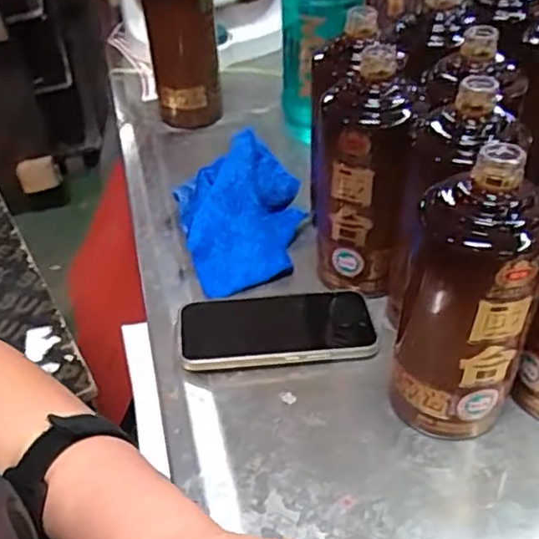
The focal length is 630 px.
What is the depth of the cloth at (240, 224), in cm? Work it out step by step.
Edge pixels: (236, 133), (289, 275)
Physical span ≈ 14.6 cm
Apparent span = √((289 − 236)² + (275 − 133)²) = 152 px
Depth = focal length × physical span / apparent span = 630 × 14.6 / 152 = 60.5 cm
